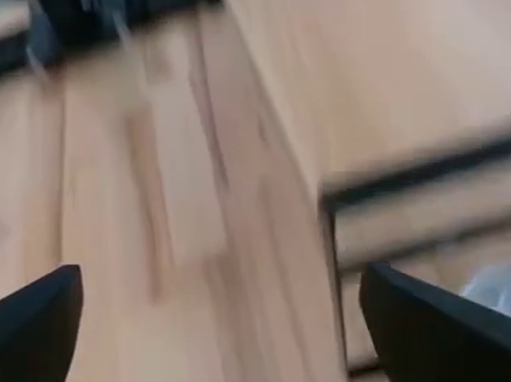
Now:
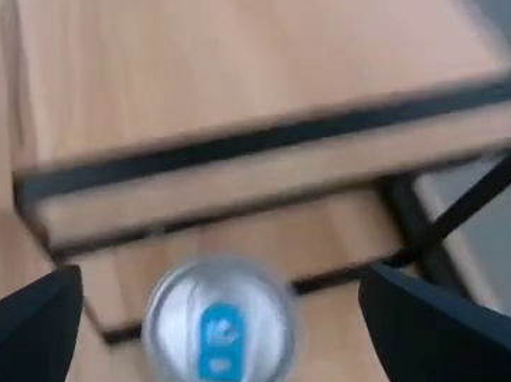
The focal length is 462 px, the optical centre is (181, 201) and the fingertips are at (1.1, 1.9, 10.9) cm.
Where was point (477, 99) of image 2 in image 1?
out of view
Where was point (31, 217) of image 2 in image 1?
[334, 226]
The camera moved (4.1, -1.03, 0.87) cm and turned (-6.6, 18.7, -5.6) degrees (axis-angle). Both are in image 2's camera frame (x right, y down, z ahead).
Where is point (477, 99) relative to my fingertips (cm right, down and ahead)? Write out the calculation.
In image 1: out of view, so can't triangulate
Depth by eye: about 13.9 cm
Right of the camera = (x - centre x) * depth / focal length = (477 - 181) * 13.9 / 462 = 8.9 cm
Down from the camera = (y - centre y) * depth / focal length = (99 - 201) * 13.9 / 462 = -3.1 cm
From the fingertips = (right, down, depth) - fingertips = (8.9, -3.1, 13.9) - (1.1, 1.9, 10.9) = (7.8, -5.0, 3.0) cm
Between the fingers? no
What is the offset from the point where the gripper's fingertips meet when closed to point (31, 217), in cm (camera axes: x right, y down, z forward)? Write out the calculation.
In image 1: (334, 226)
Lens distortion: small
With the camera's turn undone = (334, 226) rotated by (6.6, -18.7, 5.6) degrees = (178, 179)
Shift in x = 178 - 31 = 147 px
Pixels from centre = 178 - 181 = -3 px
Depth = (focal length * move right - pixels from centre * move ahead) / shift = (462 * 4.1 - (-3) * 0.87) / 147 = (1894.2 - (-2.61)) / 147 = 1896.81 / 147 = 12.9 cm
Right of the camera = (x - centre x) * depth / focal length = (31 - 181) * 12.9 / 462 = -4.2 cm
Down from the camera = (y - centre y) * depth / focal length = (217 - 201) * 12.9 / 462 = 0.4 cm
From the fingertips = (right, down, depth) - fingertips = (-4.2, 0.4, 12.9) - (1.1, 1.9, 10.9) = (-5.3, -1.5, 2.0) cm
Between the fingers? no
